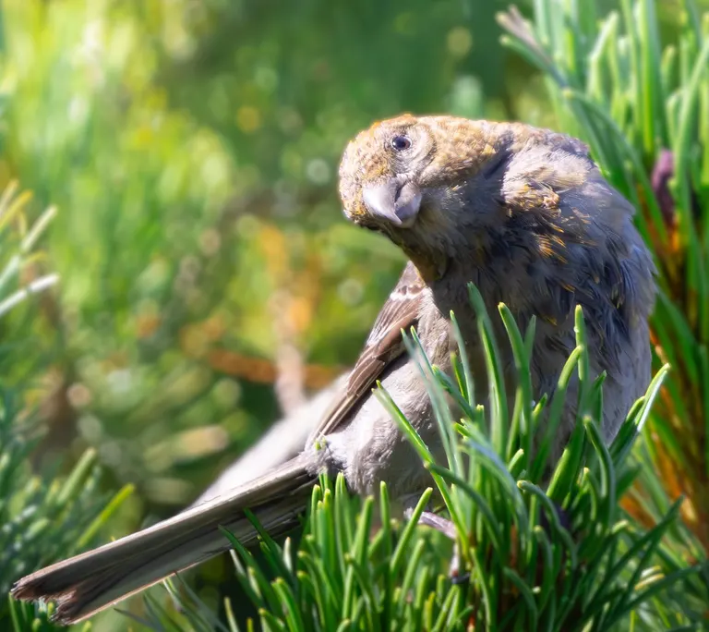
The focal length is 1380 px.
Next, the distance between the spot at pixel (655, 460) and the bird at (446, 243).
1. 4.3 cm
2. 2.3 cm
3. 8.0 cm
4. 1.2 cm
3.
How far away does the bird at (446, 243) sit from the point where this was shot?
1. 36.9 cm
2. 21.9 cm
1.
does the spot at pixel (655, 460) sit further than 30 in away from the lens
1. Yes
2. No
2.
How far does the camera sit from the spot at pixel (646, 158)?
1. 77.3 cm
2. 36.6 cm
2.
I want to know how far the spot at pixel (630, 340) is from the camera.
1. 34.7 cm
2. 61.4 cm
1.
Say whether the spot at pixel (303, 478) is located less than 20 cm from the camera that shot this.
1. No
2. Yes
1.
